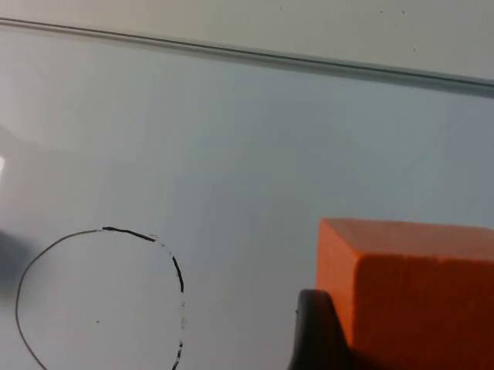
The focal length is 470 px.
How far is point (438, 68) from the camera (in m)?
0.412
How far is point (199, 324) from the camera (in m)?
0.365
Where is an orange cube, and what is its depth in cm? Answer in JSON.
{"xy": [417, 293], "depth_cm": 9.2}
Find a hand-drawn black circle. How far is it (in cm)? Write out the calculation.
Position in the image: (101, 296)
Endpoints: (16, 297), (184, 297)
Size in the image = 184 - 16 = 168 px
Physical size: about 13.7 cm
Depth = focal length * physical size / size in the image = 470 * 13.7 / 168 = 38.3 cm
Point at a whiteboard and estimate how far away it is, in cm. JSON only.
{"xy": [255, 147], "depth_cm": 40.3}
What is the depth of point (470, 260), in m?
0.092
